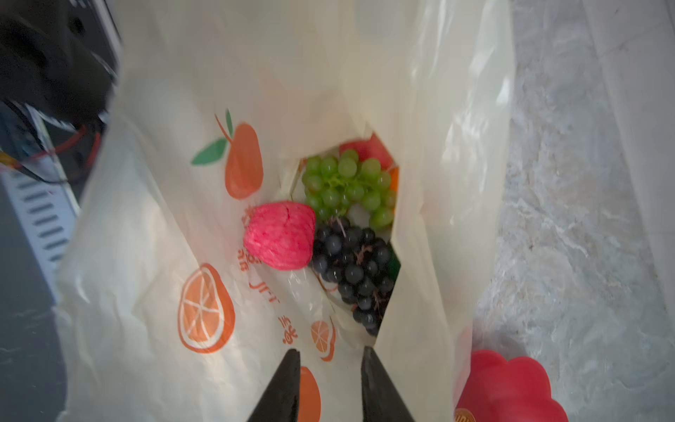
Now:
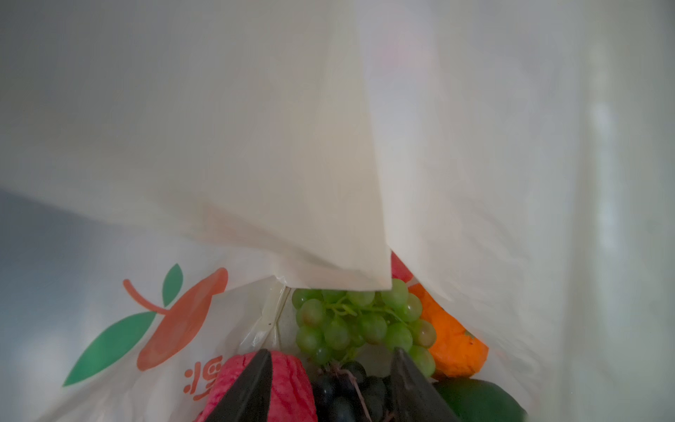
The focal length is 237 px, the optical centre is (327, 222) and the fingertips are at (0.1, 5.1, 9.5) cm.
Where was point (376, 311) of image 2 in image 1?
[358, 183]
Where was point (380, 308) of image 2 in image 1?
[361, 181]
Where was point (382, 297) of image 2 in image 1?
[363, 173]
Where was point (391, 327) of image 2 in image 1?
[367, 194]
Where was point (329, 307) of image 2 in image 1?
[326, 181]
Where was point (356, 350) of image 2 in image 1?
[345, 209]
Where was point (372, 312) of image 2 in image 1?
[355, 184]
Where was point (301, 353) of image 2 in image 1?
[310, 207]
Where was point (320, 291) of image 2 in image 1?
[320, 169]
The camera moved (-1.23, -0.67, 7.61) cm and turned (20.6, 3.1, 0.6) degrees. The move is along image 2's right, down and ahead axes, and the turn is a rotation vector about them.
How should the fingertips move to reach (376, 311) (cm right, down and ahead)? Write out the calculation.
Match in image 1: (358, 183)
Lens distortion: small, but non-square pixels can throw off triangulation
Depth by eye ≈ 15.7 cm
Right of the camera ≈ 3.2 cm
Down from the camera ≈ 5.5 cm
From the fingertips = (right, down, depth) − fingertips = (3.2, 5.5, 15.7) − (0.1, 5.1, 9.5) = (3.1, 0.4, 6.2) cm
Between the fingers? no
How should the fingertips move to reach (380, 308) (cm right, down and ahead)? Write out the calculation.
Match in image 1: (361, 181)
Lens distortion: small, but non-square pixels can throw off triangulation
Depth by eye ≈ 15.7 cm
Right of the camera ≈ 3.5 cm
Down from the camera ≈ 5.3 cm
From the fingertips = (right, down, depth) − fingertips = (3.5, 5.3, 15.7) − (0.1, 5.1, 9.5) = (3.4, 0.2, 6.2) cm
Between the fingers? no
